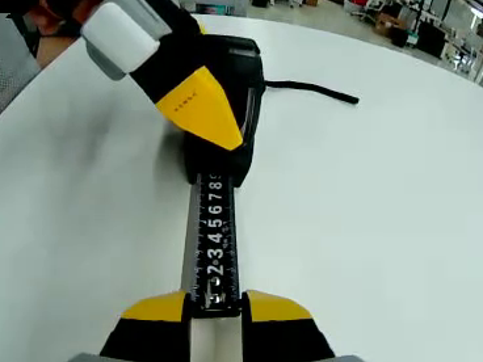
Query: For a two-finger grasp, how wide is the black tape measure at (217, 295)?
Result: 0.021 meters.
Query: Okay, the black tape measure at (217, 295) versus the thin black strap: which one's closer to the camera?
Result: The black tape measure.
